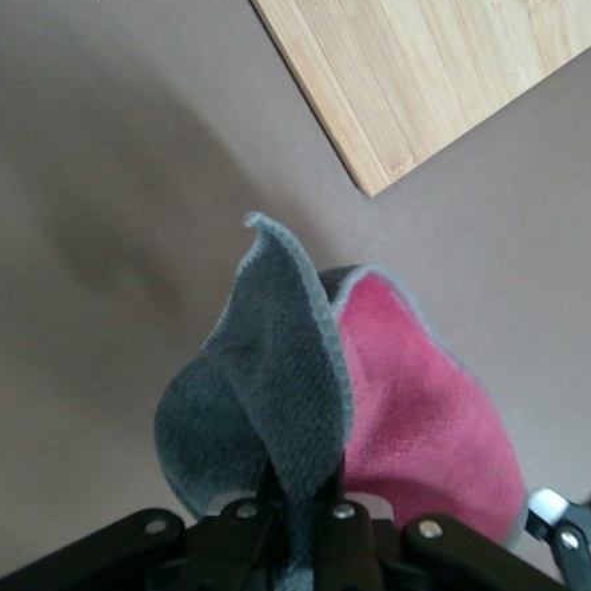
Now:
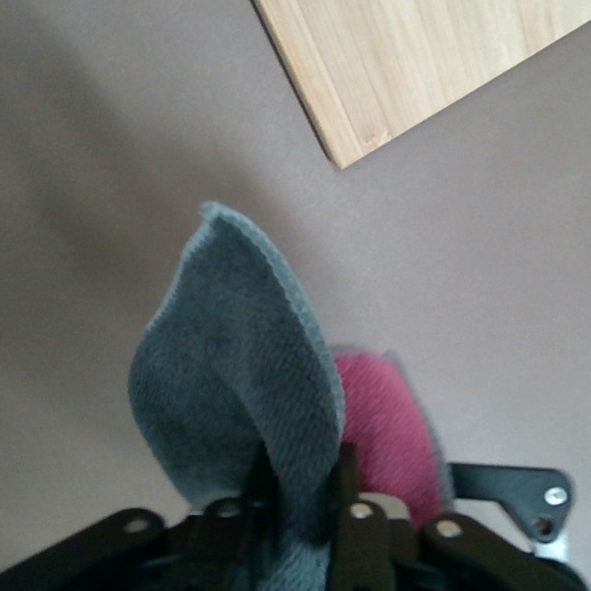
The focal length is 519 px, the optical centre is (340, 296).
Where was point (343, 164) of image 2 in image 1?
[372, 193]
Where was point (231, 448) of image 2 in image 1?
moved
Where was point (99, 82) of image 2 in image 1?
[145, 137]
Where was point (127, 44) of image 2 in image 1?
[168, 102]
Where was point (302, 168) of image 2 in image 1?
[333, 199]
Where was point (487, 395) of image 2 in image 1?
[529, 405]
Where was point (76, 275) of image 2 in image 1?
[132, 312]
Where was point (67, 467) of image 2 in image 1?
[130, 489]
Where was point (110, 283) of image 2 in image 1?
[162, 317]
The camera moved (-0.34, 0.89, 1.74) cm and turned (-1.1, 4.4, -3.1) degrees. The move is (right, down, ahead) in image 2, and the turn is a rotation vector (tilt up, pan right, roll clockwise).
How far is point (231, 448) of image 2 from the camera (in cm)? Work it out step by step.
Same point in image 1: it moved, so can't triangulate
Depth ≈ 15.4 cm
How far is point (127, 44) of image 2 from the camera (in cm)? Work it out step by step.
Same point in image 1: (168, 102)
Lens distortion: small
Corrected for the turn = (168, 102) rotated by (1.1, -4.4, 3.1) degrees = (133, 74)
Parallax in y = 74 - 44 = 30 px
Pixels from centre = 74 - 296 = -222 px
Depth = (focal length · move down - pixels from centre · move ahead) / parallax = (519 · 0.89 - (-222) · 1.74) / 30 = (461.91 - (-386.28)) / 30 = 848.19 / 30 = 28.3 cm
